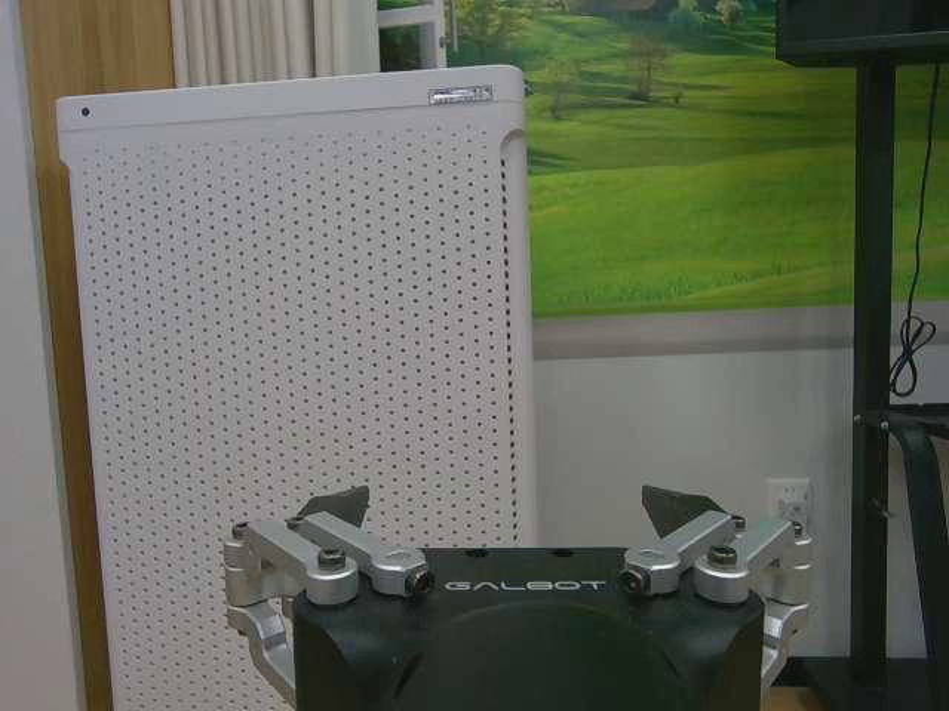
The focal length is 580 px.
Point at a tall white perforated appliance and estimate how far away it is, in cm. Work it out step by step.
Pixel: (297, 371)
Edge pixels: (90, 409), (532, 376)
Span in pixels = √((532 − 90)² + (409 − 376)²) = 443 px
Physical span ≈ 55.2 cm
Distance = focal length × physical span ÷ span in pixels = 580 × 55.2 ÷ 443 = 72.3 cm
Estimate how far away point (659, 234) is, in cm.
115.9
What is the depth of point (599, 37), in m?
1.138
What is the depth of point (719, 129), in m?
1.129
